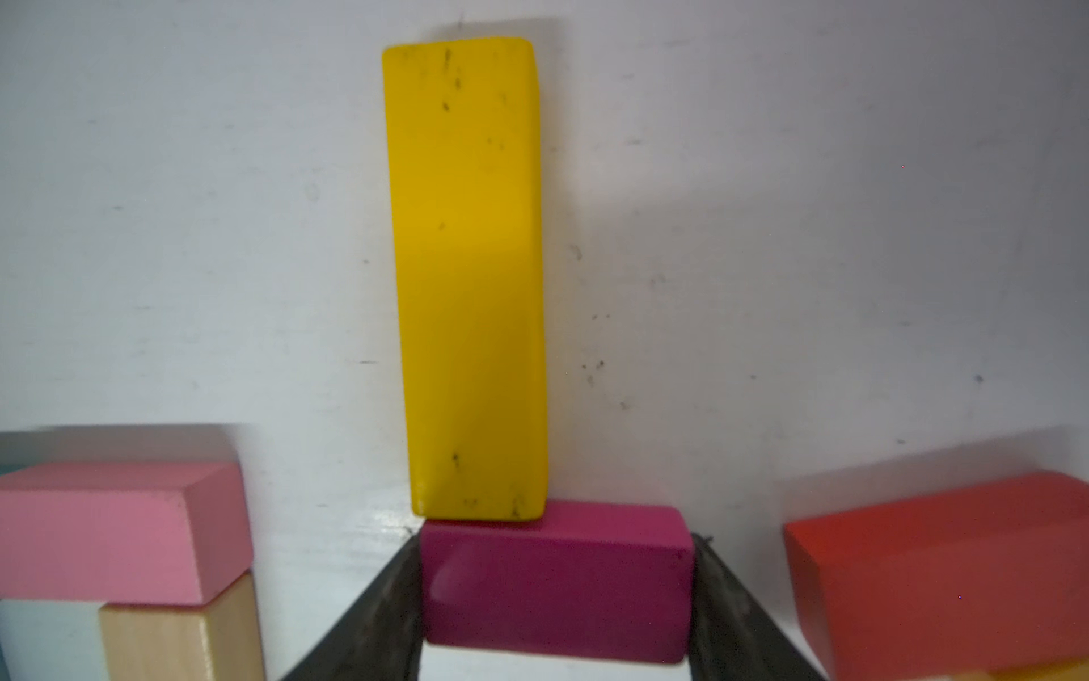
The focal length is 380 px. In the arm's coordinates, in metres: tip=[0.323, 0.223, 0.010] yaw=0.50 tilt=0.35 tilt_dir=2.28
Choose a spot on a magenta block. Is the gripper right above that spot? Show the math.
Magenta block: at (556, 580)
Where the gripper would land: (564, 560)
Gap right in the image ≈ -0.002 m
Gap up in the image ≈ 0.005 m (measured in the arm's xy plane; from this camera angle, the point appears below the landing spot)
Image right, in the arm's axes = (cos(yaw), sin(yaw)) = (cos(0.50), sin(0.50)) = (0.878, 0.479)
Image up, in the arm's axes = (-sin(yaw), cos(yaw)) = (-0.479, 0.878)
Move = gap right * image right + gap up * image up = -0.002 * (0.878, 0.479) + 0.005 * (-0.479, 0.878) = (-0.004, 0.003) m
Target = tip + move = (0.323, 0.223) + (-0.004, 0.003) = (0.319, 0.226) m
Distance to move = sqrt((-0.004)^2 + 0.003^2) = 0.005 m
Lined up (within 0.02 m)? 0.005 < 0.02, so yes
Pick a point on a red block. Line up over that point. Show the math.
Red block: at (942, 566)
Where the gripper would land: (564, 560)
Gap right in the image ≈ 0.076 m
Gap up in the image ≈ 0.011 m
Image right, in the arm's axes = (cos(yaw), sin(yaw)) = (cos(0.50), sin(0.50)) = (0.878, 0.479)
Image up, in the arm's axes = (-sin(yaw), cos(yaw)) = (-0.479, 0.878)
Move = gap right * image right + gap up * image up = 0.076 * (0.878, 0.479) + 0.011 * (-0.479, 0.878) = (0.061, 0.046) m
Target = tip + move = (0.323, 0.223) + (0.061, 0.046) = (0.384, 0.269) m
Distance to move = sqrt(0.061^2 + 0.046^2) = 0.076 m
Lined up already (within 0.02 m)? 0.076 >= 0.02, so no
